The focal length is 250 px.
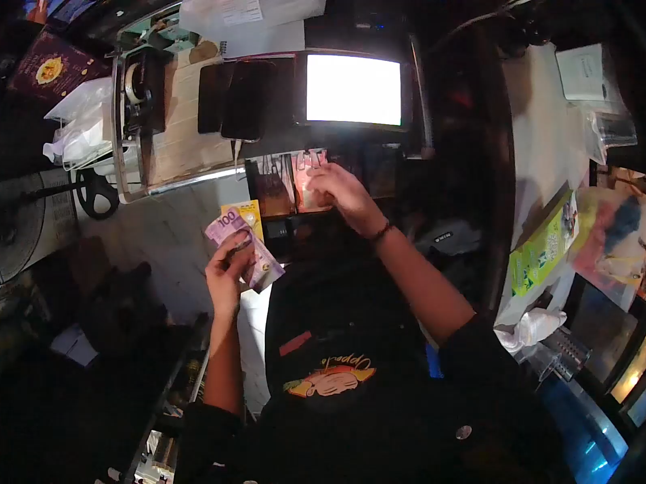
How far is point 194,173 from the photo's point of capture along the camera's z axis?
0.476m

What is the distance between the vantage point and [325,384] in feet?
0.807

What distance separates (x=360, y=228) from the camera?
0.345 meters

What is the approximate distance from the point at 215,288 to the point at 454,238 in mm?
661

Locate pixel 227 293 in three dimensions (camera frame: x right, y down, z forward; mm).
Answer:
(-146, 80, 356)

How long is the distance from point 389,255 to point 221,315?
0.887ft

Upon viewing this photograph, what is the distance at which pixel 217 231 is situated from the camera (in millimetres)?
392

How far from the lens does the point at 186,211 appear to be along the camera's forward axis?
3.596ft

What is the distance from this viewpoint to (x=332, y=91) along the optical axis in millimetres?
361

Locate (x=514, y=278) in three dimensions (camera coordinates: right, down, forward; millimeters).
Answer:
(376, 71, 375)

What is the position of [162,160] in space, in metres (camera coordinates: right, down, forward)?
(-0.364, -0.186, 0.453)

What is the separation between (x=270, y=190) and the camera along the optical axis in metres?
0.481

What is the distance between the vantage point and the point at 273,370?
429mm

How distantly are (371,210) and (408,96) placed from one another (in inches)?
9.33

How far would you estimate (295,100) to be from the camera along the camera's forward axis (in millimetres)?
364

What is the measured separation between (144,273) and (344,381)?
4.896 feet

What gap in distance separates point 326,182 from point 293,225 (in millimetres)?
196
